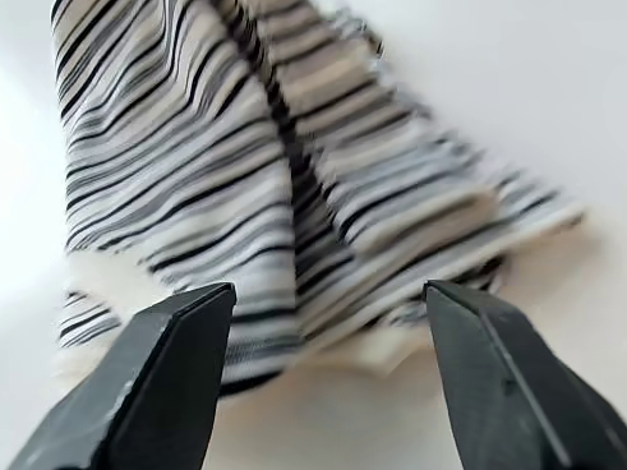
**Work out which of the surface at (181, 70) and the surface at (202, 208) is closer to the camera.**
the surface at (202, 208)

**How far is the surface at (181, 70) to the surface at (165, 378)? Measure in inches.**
6.5 inches

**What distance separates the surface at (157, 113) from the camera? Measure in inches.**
7.7 inches

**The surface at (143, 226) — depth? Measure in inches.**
6.7 inches

